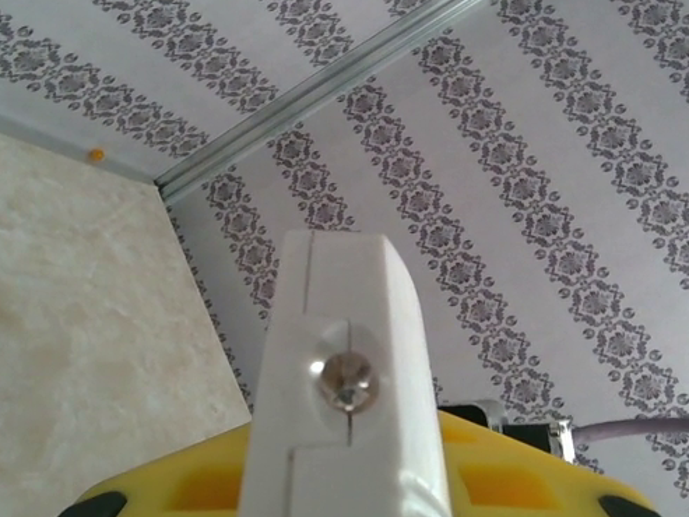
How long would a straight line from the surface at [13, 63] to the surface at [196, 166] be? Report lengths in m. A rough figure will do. I'd say 0.34 meters.
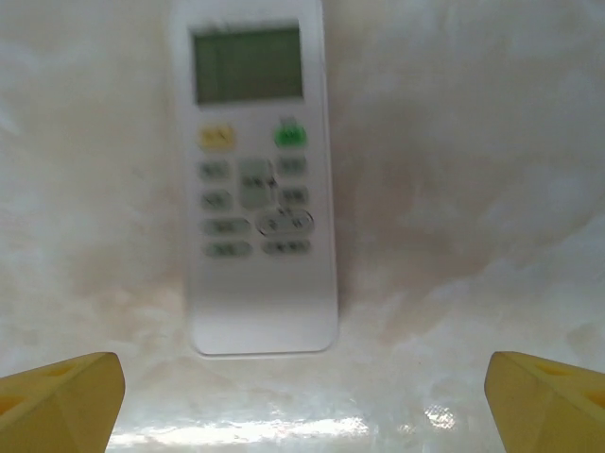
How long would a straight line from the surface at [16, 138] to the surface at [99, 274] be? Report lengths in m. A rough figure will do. I'd say 0.06 meters.
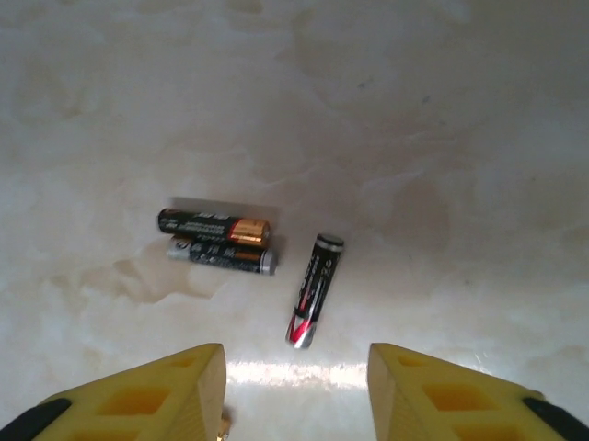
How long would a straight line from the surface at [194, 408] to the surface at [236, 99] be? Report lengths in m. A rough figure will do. I'd say 0.11 meters.
